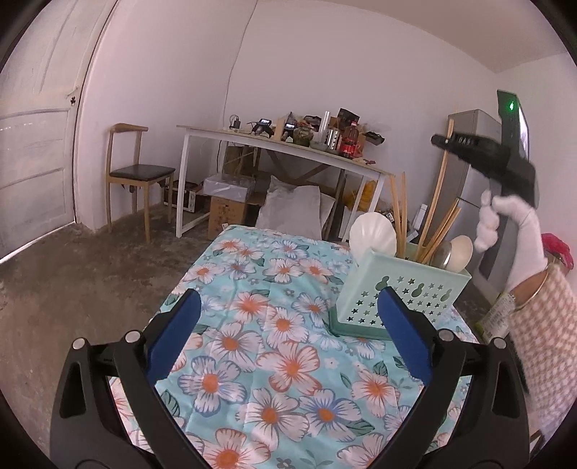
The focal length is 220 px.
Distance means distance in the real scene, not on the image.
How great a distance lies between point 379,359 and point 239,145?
1.96 metres

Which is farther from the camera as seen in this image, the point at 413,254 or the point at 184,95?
the point at 184,95

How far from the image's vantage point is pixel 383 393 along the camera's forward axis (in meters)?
0.19

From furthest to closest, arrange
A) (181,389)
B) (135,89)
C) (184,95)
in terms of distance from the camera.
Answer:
(184,95), (135,89), (181,389)

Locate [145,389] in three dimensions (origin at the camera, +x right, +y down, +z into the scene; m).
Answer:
(-0.040, 0.044, 0.039)

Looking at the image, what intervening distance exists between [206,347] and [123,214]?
1.66m

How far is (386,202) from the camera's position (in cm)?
213.1

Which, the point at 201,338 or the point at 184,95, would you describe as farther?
the point at 184,95

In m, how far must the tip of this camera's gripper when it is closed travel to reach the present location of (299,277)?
0.24

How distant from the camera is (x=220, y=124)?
2333 mm

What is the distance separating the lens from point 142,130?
122.4cm

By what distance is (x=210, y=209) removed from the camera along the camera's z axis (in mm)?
1370

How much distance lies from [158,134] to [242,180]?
85.5cm

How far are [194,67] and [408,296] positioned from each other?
2.26 meters

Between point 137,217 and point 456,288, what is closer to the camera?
point 456,288

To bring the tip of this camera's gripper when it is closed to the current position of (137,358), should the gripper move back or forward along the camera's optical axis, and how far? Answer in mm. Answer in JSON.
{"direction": "back", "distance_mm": 78}

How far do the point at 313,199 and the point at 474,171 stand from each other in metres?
1.51

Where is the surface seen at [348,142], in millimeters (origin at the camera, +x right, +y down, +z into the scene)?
(403, -596, 1394)

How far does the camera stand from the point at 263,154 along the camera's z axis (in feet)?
7.29

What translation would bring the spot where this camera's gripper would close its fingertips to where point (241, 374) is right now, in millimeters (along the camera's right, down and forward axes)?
(-50, 115, 60)

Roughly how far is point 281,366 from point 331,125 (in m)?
2.21

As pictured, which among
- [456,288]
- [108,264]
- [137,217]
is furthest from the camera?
[137,217]

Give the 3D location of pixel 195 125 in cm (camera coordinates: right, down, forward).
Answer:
(-94.8, -105.0, 192.2)

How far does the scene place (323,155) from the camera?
1.02 m

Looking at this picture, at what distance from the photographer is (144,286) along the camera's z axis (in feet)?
2.80

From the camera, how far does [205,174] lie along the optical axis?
2.35 m

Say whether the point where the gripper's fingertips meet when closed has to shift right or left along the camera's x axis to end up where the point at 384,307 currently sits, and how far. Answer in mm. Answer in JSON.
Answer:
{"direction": "right", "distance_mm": 50}
